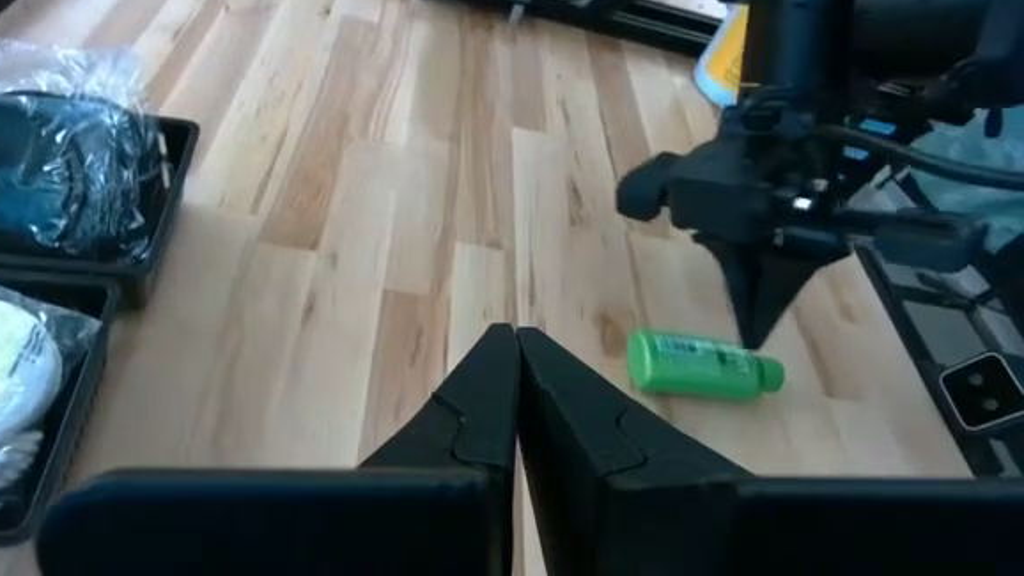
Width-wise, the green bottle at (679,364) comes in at four centimetres.
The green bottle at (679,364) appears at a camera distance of thirty-five centimetres.
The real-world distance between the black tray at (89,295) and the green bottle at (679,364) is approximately thirty-two centimetres.
